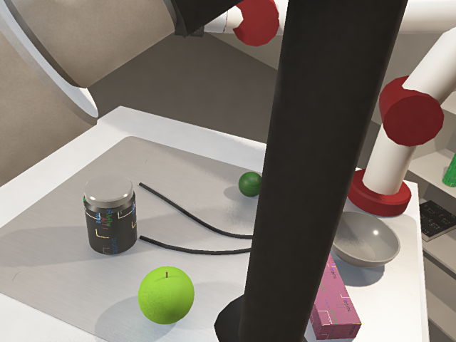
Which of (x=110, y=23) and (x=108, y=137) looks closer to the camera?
(x=110, y=23)

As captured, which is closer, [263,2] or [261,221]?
[261,221]

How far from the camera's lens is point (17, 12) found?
132 millimetres

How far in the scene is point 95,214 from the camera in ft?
1.75

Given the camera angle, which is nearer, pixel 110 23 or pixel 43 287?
pixel 110 23

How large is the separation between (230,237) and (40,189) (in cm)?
35.4

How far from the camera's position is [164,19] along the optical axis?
149 millimetres

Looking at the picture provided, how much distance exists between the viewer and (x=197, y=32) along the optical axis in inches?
26.79

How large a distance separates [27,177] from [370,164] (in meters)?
0.64

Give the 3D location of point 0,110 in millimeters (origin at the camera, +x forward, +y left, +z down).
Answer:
(127, 74, -20)

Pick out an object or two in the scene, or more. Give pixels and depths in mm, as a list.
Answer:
- box [333,308]: 499 mm
- bowl [365,240]: 652 mm

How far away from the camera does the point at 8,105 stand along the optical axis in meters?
0.13

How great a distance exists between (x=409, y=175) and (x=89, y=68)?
1685 mm

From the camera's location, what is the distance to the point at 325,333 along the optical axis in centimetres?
48.6

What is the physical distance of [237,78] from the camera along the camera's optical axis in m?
3.77

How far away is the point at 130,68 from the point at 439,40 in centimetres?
345.7

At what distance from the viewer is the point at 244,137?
2.77 metres

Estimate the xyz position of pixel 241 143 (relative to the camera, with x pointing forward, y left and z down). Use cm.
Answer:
(90.6, -3.1, -6.4)
